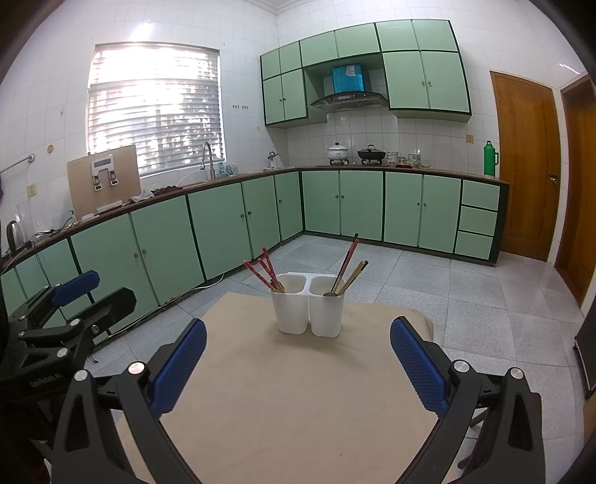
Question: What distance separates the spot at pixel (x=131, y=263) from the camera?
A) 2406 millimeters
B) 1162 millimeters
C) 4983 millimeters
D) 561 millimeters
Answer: B

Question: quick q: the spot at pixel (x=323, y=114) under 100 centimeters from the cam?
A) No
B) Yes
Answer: A

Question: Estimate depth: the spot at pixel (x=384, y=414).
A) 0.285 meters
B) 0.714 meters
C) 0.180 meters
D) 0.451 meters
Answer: A

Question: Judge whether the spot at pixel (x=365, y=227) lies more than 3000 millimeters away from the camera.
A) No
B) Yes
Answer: A

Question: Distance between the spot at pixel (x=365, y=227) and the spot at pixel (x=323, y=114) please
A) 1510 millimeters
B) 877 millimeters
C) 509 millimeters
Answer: A

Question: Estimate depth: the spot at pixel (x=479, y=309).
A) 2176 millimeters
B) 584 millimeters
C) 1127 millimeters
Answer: C

